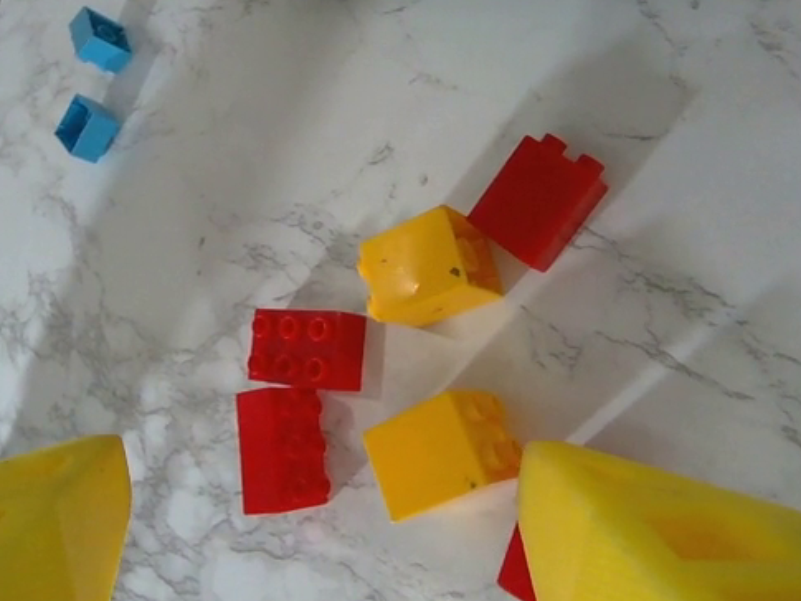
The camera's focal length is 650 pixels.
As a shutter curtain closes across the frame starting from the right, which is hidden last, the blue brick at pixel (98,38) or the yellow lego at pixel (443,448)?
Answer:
The blue brick
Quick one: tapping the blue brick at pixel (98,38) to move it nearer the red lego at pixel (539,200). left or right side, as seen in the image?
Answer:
Left
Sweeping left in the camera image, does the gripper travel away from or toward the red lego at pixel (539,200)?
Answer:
Away from
